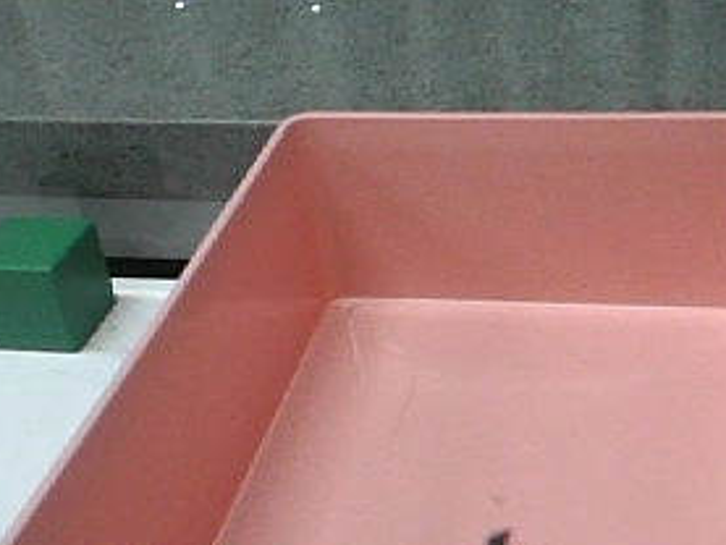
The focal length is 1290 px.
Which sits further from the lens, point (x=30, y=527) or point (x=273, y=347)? point (x=273, y=347)
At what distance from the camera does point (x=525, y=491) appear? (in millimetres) 522 millimeters
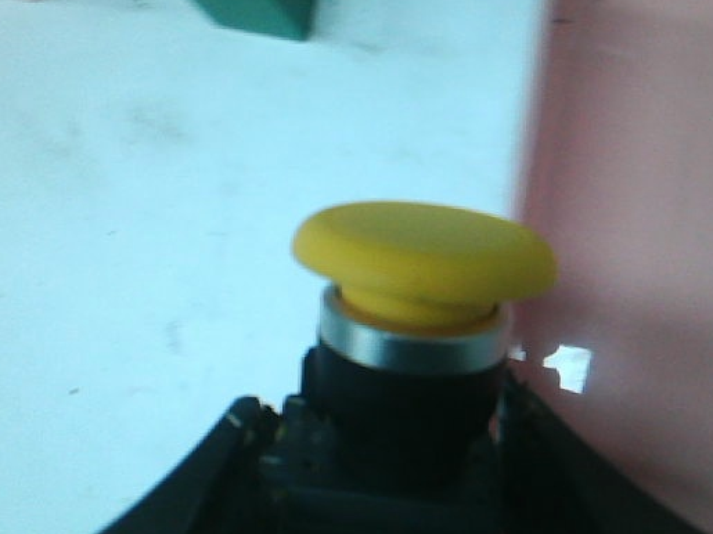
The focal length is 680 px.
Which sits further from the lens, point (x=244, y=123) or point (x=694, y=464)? point (x=244, y=123)
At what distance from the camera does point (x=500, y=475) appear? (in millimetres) 88 millimeters
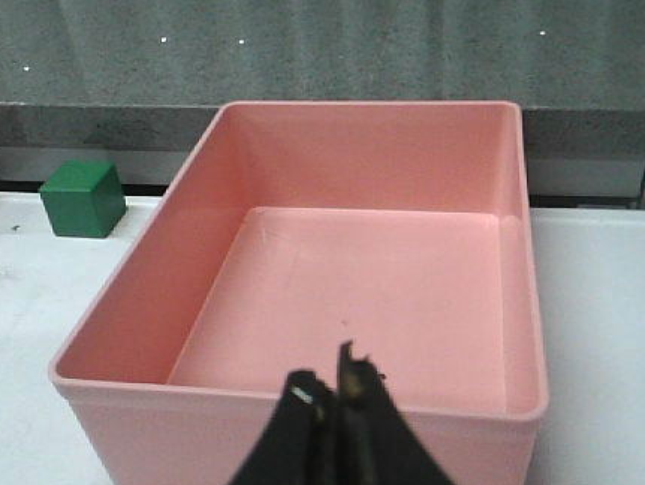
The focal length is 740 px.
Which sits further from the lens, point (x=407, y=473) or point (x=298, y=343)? point (x=298, y=343)
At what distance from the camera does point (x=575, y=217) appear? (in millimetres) 621 millimeters
